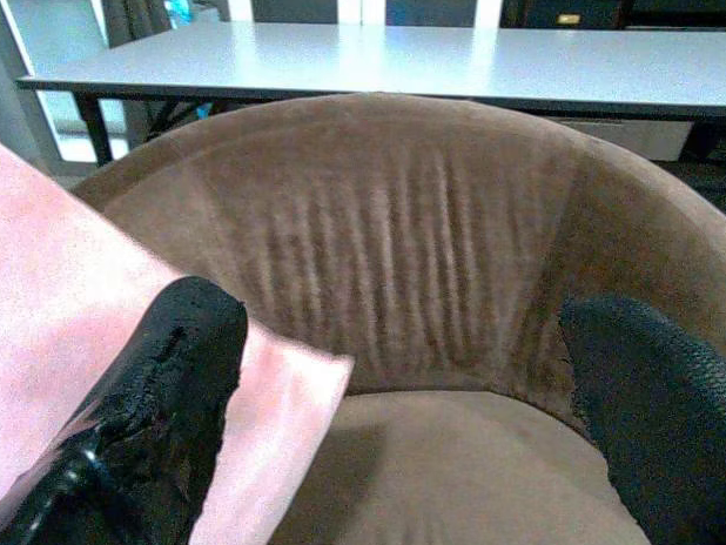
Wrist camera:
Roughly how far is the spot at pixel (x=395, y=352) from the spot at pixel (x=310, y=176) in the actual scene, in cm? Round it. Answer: 25 cm
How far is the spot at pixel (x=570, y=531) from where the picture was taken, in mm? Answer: 490 mm
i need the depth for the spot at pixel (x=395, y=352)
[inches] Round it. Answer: 24 in
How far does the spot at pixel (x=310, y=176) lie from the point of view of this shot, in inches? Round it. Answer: 22 in
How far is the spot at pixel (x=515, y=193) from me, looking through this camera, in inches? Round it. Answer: 22 in
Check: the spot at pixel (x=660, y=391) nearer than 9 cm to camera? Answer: yep
